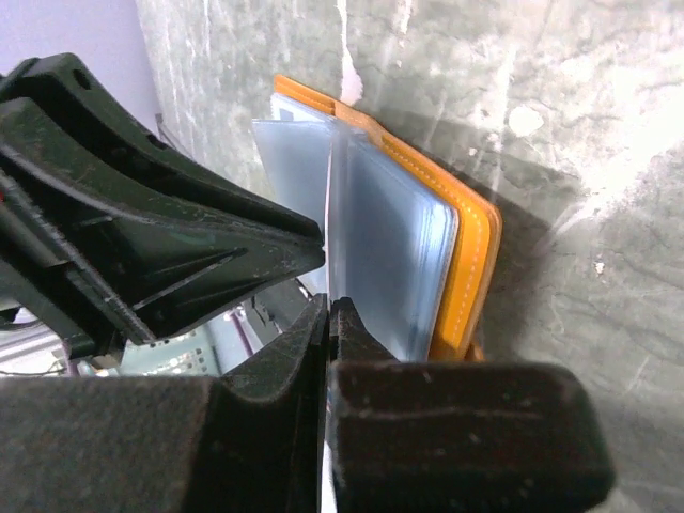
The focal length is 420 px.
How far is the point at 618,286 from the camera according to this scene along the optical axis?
0.09m

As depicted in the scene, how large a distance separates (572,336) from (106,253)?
0.14 metres

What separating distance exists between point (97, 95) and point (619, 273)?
186 mm

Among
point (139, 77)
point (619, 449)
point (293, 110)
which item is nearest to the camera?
point (619, 449)

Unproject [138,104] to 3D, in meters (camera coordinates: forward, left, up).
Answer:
(0.589, 0.299, 0.211)

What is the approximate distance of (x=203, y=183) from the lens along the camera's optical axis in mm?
172

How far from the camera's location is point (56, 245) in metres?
0.13

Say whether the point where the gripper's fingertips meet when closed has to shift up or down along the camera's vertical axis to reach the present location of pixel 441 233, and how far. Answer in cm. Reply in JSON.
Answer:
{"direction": "up", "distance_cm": 2.2}

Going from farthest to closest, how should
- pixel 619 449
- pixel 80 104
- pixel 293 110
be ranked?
pixel 293 110, pixel 80 104, pixel 619 449

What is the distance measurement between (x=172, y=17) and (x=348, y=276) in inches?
13.32

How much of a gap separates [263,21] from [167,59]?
0.968 ft

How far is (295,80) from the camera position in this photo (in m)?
0.20

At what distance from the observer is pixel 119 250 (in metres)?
0.14

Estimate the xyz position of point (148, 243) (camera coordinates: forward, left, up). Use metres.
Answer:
(0.142, 0.069, 0.004)

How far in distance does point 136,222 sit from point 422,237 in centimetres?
9.1

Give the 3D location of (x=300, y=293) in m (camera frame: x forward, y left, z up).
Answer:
(0.277, 0.032, -0.026)

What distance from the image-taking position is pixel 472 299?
0.11 m

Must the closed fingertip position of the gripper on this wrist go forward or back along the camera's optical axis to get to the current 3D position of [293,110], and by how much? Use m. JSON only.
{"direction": "forward", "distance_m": 0.041}

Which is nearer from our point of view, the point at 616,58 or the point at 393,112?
the point at 616,58

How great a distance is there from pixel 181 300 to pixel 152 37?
45.6 cm

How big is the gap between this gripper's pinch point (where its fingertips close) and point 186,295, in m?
0.06

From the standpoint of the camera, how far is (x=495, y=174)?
112 mm

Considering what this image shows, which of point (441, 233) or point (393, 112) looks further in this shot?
point (393, 112)

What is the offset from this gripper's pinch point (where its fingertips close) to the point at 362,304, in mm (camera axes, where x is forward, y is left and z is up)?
(12, -8, -3)

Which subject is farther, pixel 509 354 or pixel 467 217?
pixel 509 354

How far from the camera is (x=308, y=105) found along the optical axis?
0.605 feet

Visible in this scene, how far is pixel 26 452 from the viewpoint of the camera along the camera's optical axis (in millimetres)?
30
